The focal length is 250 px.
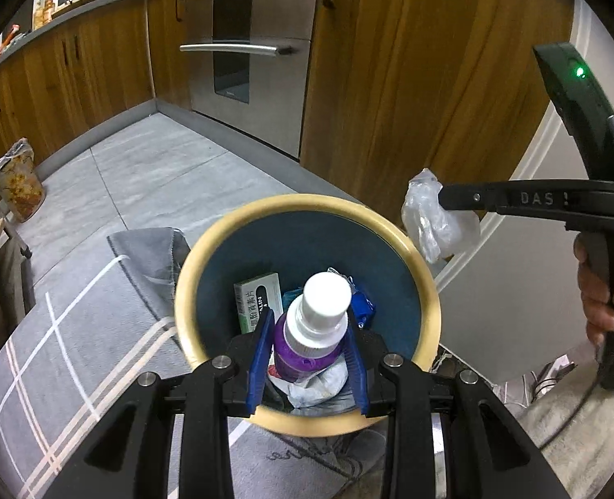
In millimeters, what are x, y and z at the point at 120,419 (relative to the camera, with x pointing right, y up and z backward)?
(-55, -50, -45)

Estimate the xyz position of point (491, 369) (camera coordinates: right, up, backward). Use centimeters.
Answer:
(40.3, -25.8, -39.0)

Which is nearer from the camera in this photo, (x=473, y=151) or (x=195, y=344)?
(x=195, y=344)

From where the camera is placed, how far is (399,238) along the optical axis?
10.96 inches

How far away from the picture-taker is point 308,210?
1.007 feet

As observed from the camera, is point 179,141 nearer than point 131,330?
No

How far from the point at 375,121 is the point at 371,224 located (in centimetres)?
25.3

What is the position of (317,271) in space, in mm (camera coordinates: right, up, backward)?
(17, -35, -390)

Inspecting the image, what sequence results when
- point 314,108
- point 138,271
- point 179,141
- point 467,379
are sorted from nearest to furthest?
point 467,379, point 138,271, point 314,108, point 179,141

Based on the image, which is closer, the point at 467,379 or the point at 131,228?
the point at 467,379

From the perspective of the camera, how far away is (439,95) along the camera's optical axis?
0.31 metres

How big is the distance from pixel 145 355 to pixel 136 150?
1.00m

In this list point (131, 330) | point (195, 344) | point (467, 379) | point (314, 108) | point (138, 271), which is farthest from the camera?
point (314, 108)

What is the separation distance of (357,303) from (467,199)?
0.749ft

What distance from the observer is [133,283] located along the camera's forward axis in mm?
237

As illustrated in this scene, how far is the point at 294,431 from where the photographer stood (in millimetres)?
149

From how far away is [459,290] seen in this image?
1.203 feet

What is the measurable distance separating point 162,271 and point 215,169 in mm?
524

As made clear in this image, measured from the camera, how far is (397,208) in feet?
1.66

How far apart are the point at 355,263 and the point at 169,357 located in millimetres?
262

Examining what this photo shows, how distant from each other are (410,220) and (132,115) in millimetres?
1468

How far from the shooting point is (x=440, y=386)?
68mm

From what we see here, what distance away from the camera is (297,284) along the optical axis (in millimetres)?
416
